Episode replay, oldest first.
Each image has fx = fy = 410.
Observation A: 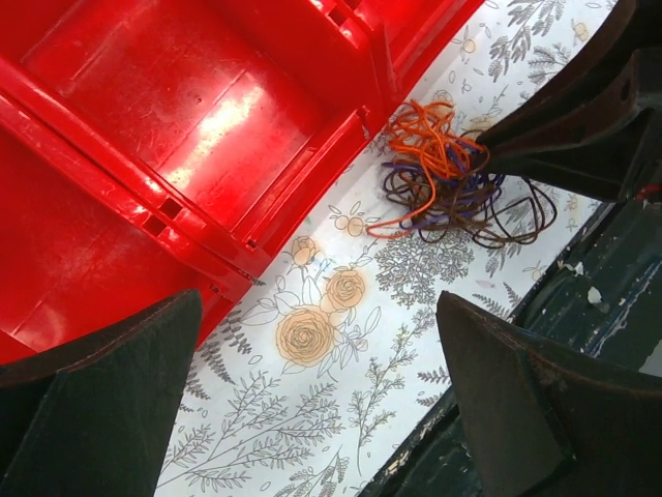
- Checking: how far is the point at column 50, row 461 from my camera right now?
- Approx. 6.8 centimeters
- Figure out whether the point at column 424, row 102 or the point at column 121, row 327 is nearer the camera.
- The point at column 121, row 327
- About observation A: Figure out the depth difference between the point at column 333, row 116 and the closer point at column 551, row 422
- Approx. 16.8 centimeters
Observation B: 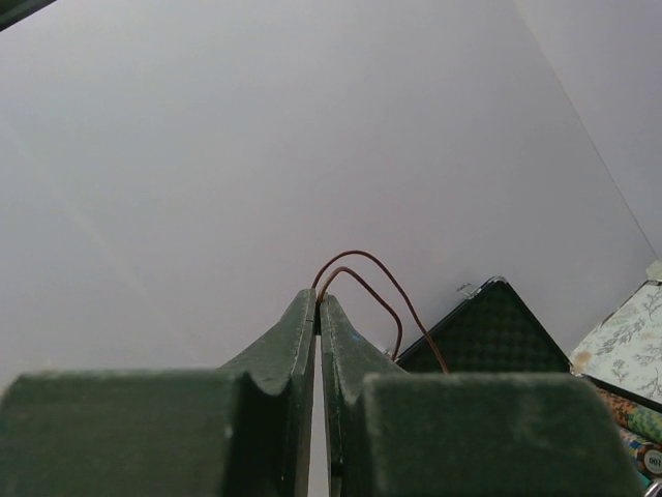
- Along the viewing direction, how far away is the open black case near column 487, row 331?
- Approx. 68.1 centimeters
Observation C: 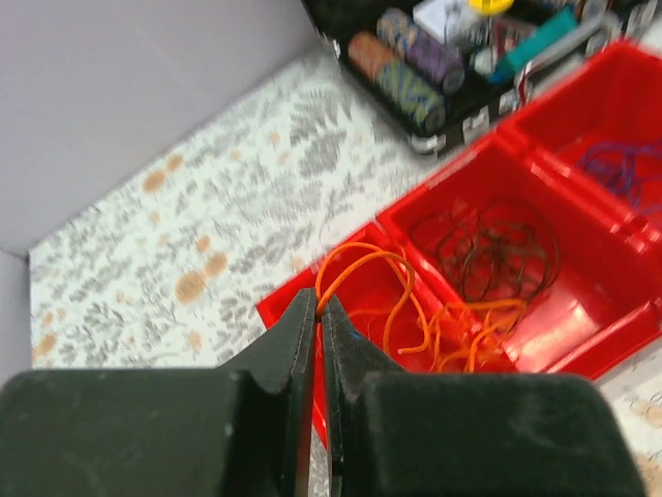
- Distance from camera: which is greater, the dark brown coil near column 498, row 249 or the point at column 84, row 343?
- The point at column 84, row 343
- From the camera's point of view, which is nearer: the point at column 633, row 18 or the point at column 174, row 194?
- The point at column 633, row 18
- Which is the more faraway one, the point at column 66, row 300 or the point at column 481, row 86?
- The point at column 66, row 300
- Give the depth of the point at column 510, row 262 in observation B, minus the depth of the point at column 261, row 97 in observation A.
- 49.4 centimeters
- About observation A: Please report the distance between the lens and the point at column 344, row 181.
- Approx. 26.9 centimeters
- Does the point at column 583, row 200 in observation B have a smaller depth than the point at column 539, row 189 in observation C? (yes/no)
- No
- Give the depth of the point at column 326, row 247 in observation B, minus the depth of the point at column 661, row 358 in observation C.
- 38.1 centimeters
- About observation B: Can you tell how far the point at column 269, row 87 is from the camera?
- Approx. 63.1 centimeters
